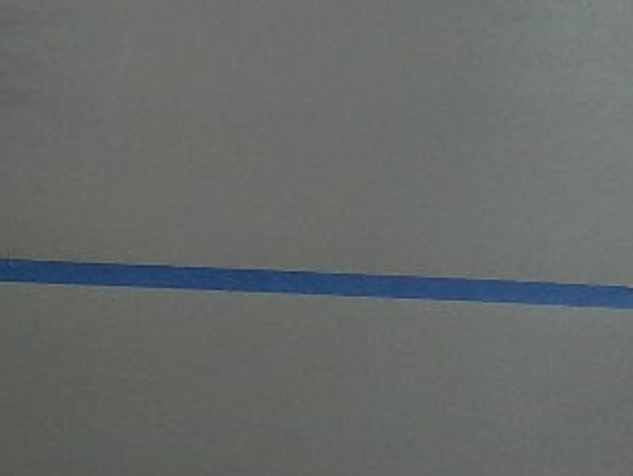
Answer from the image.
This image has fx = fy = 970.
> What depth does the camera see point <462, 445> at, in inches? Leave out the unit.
17
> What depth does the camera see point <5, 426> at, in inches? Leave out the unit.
16
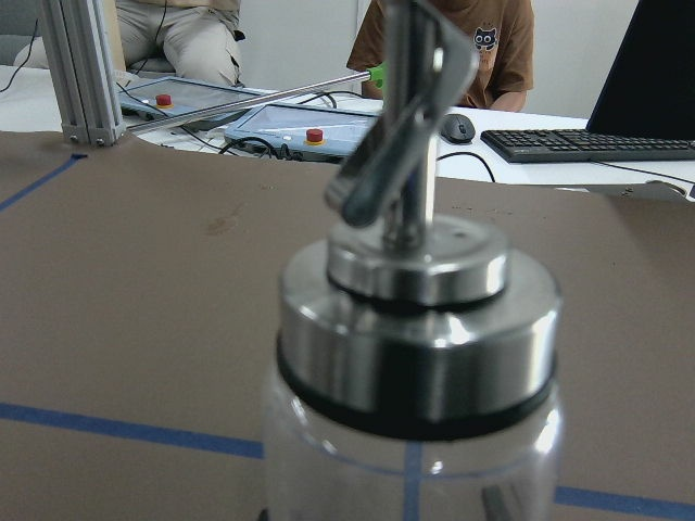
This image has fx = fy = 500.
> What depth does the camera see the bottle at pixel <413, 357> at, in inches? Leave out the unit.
7
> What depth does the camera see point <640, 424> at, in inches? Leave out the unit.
12
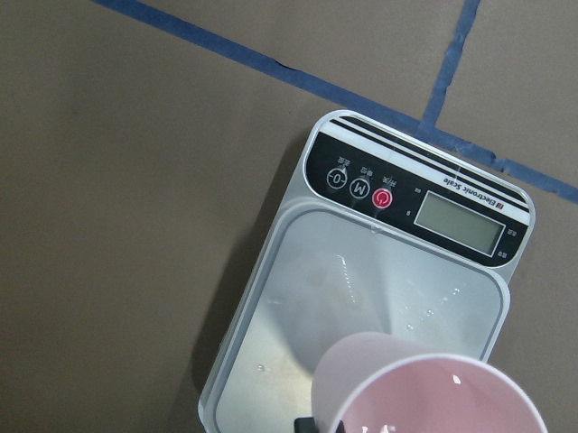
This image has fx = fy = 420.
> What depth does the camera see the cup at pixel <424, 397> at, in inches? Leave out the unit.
8
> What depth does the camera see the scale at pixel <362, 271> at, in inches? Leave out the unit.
9
